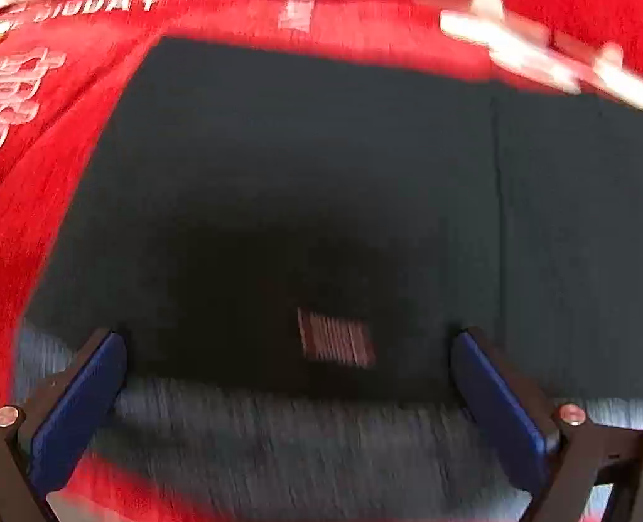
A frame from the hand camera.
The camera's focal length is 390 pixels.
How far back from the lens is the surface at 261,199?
approx. 5.6 in
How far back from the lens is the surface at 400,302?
approx. 5.1 in
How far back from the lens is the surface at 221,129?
approx. 6.1 in
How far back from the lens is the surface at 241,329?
approx. 4.8 in
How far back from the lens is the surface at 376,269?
approx. 5.3 in
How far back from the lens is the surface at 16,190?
approx. 8.4 in
